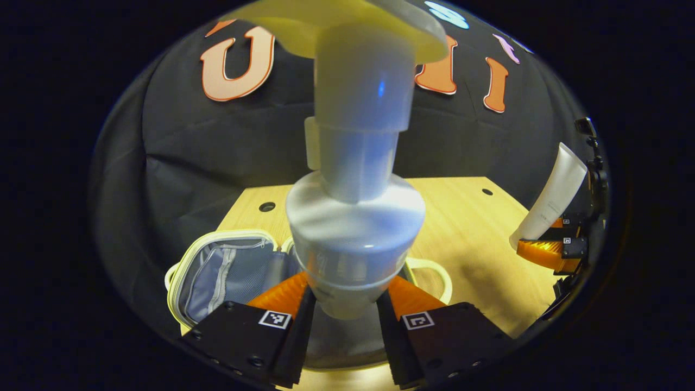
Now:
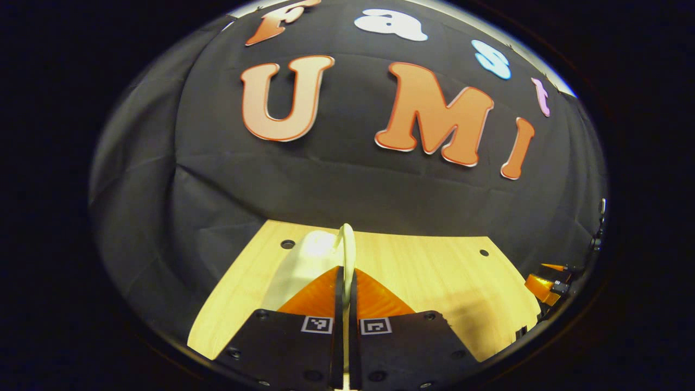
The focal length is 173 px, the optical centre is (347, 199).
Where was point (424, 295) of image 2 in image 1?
[437, 238]
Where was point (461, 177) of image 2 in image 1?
[442, 105]
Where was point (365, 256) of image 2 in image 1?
hidden
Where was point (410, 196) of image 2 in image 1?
hidden
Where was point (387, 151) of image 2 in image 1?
hidden
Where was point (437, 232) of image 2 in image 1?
[430, 171]
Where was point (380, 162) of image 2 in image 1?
hidden
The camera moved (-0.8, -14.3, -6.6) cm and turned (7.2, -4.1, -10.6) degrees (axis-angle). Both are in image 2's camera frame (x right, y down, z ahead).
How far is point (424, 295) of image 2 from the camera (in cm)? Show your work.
Match in image 1: (437, 238)
Lens distortion: too large to triangulate
Depth by eye ≈ 45.5 cm
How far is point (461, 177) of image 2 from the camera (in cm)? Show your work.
Match in image 1: (442, 105)
Lens distortion: too large to triangulate
Depth by eye ≈ 50.6 cm
